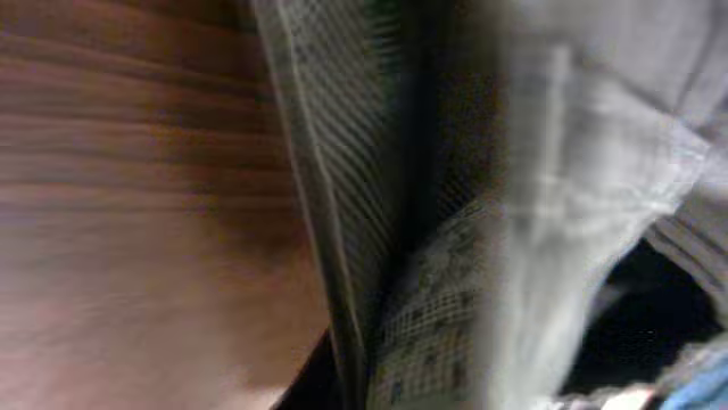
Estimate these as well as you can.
If I drew a straight line from the surface at x=90, y=203 to the surface at x=254, y=25, how long would it be? A rough figure will do.
Approx. 0.04m
Distance of the surface at x=254, y=25 from the lens? A rough figure will do.
Approx. 0.07m
How far is the surface at x=266, y=313 from the surface at x=81, y=132? A rough figure will do.
Approx. 0.06m
what depth is the surface at x=90, y=203 at
A rough figure will do.
Approx. 0.07m
What depth would a depth sensor at the camera report for the surface at x=148, y=139? A rough figure will do.
Approx. 0.07m
camera distance: the surface at x=81, y=132 less than the surface at x=266, y=313?
Yes
